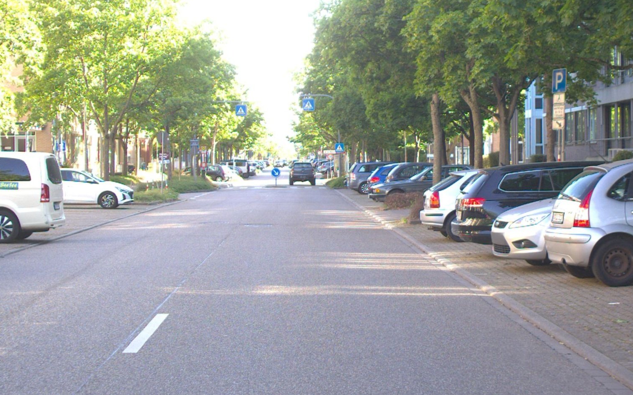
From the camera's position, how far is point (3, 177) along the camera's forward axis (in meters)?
29.3

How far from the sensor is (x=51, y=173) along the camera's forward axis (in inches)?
1154

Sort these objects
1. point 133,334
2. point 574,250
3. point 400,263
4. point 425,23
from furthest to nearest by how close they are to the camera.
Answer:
1. point 425,23
2. point 400,263
3. point 574,250
4. point 133,334

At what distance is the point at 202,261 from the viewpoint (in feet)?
72.1

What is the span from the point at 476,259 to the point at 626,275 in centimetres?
540

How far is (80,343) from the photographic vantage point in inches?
482

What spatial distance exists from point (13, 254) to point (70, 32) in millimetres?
33055

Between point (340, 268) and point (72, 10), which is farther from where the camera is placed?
point (72, 10)

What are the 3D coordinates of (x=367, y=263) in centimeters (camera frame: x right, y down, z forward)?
(76, 97, 2149)

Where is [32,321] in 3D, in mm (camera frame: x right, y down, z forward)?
(-2800, 1211, 14219)

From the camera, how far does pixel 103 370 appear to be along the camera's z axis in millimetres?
10616

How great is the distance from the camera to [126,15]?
56.3 m

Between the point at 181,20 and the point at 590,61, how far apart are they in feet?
74.1

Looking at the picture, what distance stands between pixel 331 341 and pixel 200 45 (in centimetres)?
4529

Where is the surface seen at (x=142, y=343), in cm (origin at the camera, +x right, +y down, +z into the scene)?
(-147, 123, 1219)

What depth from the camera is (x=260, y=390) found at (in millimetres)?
9676

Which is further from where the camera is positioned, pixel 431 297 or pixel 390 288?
pixel 390 288

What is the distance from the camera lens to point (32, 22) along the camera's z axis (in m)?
51.5

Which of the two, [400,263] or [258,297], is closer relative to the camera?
[258,297]

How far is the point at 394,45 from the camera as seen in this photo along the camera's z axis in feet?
133

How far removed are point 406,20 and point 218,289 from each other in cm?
1769

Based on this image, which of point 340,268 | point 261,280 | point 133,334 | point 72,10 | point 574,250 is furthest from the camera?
point 72,10

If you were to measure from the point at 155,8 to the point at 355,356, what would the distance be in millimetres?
47007
